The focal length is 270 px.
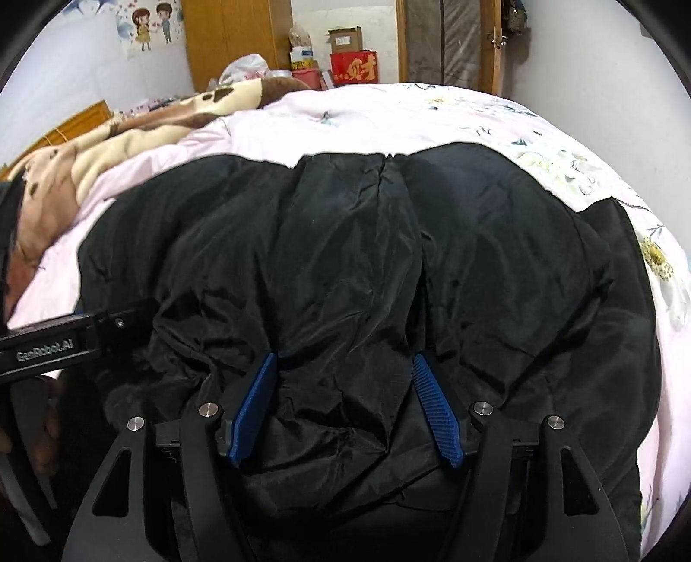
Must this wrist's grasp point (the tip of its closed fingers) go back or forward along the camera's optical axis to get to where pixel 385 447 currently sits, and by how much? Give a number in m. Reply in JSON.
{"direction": "back", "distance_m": 0.047}

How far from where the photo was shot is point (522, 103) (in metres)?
1.36

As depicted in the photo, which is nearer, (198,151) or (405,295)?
(405,295)

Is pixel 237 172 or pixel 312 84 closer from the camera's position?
pixel 237 172

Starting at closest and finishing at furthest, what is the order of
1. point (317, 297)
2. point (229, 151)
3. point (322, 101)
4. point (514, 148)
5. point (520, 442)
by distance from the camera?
point (520, 442), point (317, 297), point (514, 148), point (229, 151), point (322, 101)

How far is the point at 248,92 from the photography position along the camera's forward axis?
26.04 inches

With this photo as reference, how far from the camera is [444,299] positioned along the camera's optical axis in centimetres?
12.0

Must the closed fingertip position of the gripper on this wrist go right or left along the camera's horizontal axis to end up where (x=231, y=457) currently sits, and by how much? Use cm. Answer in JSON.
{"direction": "left", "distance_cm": 3.0}

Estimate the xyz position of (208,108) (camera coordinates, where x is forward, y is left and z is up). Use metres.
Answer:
(0.622, 0.427, 0.587)

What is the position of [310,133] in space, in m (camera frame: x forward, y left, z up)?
(0.404, 0.054, 0.276)

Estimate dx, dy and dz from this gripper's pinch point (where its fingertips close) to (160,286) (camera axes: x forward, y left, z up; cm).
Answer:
(0.4, 11.0, 4.0)

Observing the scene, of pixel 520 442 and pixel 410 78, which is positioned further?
pixel 410 78

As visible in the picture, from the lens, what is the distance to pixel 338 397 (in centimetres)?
9.7

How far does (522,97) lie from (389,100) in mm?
1848

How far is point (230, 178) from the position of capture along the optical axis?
0.561 ft

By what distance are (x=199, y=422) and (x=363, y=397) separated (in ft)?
0.19

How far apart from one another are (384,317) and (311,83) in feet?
8.11

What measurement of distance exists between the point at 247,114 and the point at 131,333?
0.59 metres

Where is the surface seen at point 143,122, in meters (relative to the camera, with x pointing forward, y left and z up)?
(0.526, 0.624, 0.530)

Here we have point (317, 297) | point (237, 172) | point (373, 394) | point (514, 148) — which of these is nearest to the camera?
point (373, 394)

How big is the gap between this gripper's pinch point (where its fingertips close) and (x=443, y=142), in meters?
0.37

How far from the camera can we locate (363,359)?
0.342ft

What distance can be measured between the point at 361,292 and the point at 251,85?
940mm

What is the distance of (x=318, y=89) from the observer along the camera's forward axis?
1847 mm

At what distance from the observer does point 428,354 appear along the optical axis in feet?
0.33

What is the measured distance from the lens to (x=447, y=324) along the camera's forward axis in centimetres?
11.6

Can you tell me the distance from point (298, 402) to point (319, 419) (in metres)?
0.01
